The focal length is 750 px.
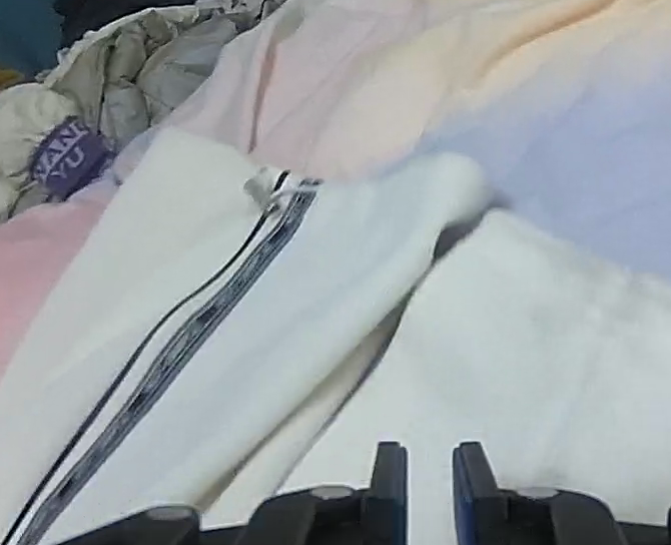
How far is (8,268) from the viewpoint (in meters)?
0.50

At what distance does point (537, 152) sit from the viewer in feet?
1.05

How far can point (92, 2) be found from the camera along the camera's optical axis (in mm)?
1165

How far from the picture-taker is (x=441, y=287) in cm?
28.0

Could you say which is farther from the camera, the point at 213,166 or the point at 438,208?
the point at 213,166

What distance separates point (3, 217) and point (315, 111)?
722 mm

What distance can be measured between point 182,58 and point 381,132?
0.72m

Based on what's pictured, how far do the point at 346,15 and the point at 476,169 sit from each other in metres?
0.23

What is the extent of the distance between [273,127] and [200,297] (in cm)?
12.7

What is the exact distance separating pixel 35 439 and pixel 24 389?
0.141ft

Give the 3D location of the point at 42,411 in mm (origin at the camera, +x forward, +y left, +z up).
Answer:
(385, 162, -74)

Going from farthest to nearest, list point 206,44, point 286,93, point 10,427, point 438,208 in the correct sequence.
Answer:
point 206,44 > point 286,93 > point 10,427 > point 438,208

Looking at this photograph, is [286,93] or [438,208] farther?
[286,93]

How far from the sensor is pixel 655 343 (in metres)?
0.22

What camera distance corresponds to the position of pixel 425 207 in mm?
306

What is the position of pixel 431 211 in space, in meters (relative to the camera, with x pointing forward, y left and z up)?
(0.304, -0.039, 0.025)

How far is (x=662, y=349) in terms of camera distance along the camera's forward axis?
221mm

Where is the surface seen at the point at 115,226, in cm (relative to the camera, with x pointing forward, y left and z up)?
(44.9, 13.6, 2.8)

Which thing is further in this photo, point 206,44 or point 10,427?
point 206,44

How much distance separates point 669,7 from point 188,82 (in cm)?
78.4

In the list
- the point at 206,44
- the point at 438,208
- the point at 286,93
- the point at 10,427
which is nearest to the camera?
the point at 438,208

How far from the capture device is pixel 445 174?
0.32m

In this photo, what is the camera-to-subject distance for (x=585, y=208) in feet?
0.95
